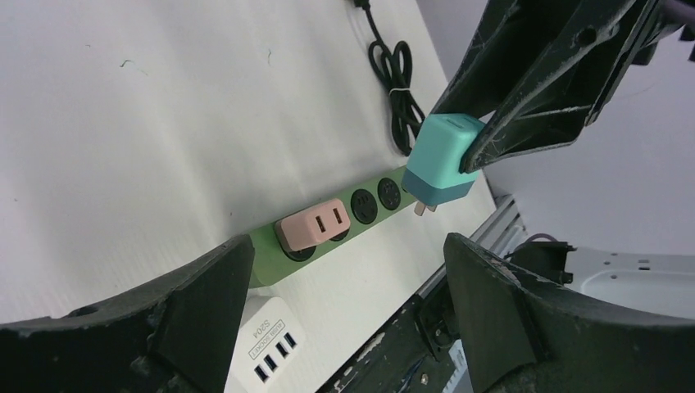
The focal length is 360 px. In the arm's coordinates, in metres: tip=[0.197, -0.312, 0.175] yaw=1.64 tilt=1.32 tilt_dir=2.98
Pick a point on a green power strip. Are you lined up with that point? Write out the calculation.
Green power strip: at (274, 264)
Going straight down, the gripper lands at: (201, 279)
Gap right in the picture ≈ 0.044 m
Gap up in the picture ≈ 0.013 m
Picture right, in the arm's axes = (cos(yaw), sin(yaw)) = (cos(1.64), sin(1.64)) = (-0.069, 0.998)
Picture up, in the arm's axes = (-sin(yaw), cos(yaw)) = (-0.998, -0.069)
Move = gap right · picture right + gap up · picture up = 0.044 · (-0.069, 0.998) + 0.013 · (-0.998, -0.069) = (-0.016, 0.043) m
Target = tip + move = (0.197, -0.312) + (-0.016, 0.043) = (0.181, -0.269) m
Length of the move = √((-0.016)² + 0.043²) = 0.046 m
Lined up (within 0.02 m)? 0.046 ≥ 0.02, so no
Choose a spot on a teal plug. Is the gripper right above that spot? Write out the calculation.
Teal plug: at (435, 183)
Going straight down, the gripper lands at: (201, 279)
Gap right in the picture ≈ 0.051 m
Gap up in the picture ≈ 0.037 m
Picture right, in the arm's axes = (cos(yaw), sin(yaw)) = (cos(1.64), sin(1.64)) = (-0.069, 0.998)
Picture up, in the arm's axes = (-sin(yaw), cos(yaw)) = (-0.998, -0.069)
Move = gap right · picture right + gap up · picture up = 0.051 · (-0.069, 0.998) + 0.037 · (-0.998, -0.069) = (-0.040, 0.048) m
Target = tip + move = (0.197, -0.312) + (-0.040, 0.048) = (0.157, -0.264) m
Length of the move = √((-0.040)² + 0.048²) = 0.062 m
Lined up (within 0.02 m)? 0.062 ≥ 0.02, so no
